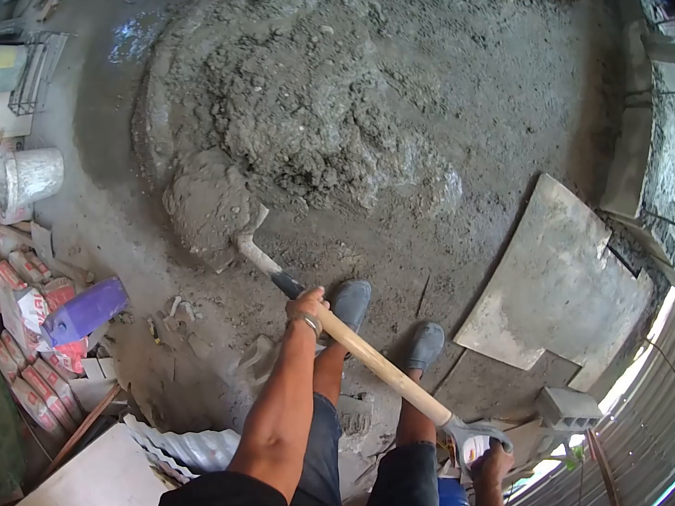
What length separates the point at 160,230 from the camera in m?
0.96

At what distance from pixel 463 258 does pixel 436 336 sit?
0.878ft

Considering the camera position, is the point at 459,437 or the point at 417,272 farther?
the point at 417,272

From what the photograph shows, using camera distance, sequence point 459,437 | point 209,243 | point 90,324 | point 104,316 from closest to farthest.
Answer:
point 459,437 → point 209,243 → point 90,324 → point 104,316

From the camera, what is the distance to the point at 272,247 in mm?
904

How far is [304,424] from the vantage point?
346 millimetres

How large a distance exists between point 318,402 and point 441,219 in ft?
1.98

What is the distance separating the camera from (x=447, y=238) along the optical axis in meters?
0.83

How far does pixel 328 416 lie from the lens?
1.705ft

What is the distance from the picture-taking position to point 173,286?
1.02 meters

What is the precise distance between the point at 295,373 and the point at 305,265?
52.1 cm

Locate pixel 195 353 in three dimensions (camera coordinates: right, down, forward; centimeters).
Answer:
(-60.6, 43.1, 107.7)

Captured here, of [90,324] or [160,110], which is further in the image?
[90,324]

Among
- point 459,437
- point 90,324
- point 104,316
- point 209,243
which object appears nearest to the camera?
point 459,437

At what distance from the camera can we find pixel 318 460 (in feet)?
1.42

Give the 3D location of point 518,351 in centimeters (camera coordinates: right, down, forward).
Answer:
(69.5, 35.7, 89.0)

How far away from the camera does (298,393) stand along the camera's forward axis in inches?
14.70

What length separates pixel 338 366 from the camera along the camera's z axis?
2.356 feet

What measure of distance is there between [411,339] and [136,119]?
1237 mm

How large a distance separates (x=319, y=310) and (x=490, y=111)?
28.93 inches

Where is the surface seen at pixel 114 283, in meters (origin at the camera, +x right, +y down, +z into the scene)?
(-0.999, 0.125, 1.010)

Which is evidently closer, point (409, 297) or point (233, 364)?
point (409, 297)

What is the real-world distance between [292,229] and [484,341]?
2.502 ft
